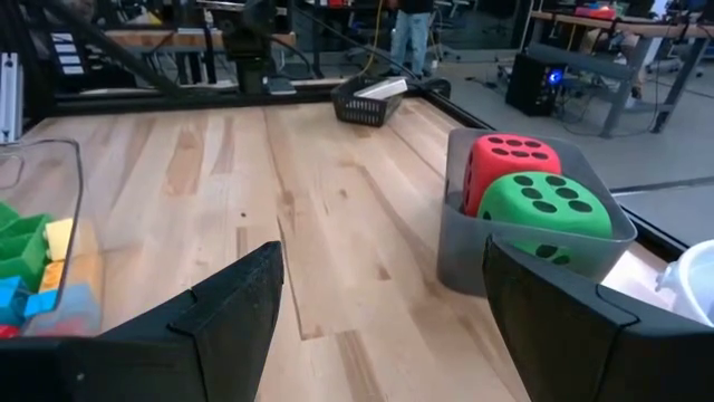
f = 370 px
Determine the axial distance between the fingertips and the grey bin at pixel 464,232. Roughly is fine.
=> 16 centimeters
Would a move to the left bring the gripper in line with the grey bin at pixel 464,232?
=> no
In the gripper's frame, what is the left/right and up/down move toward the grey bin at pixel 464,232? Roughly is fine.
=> 7 centimeters to the right, then 7 centimeters down
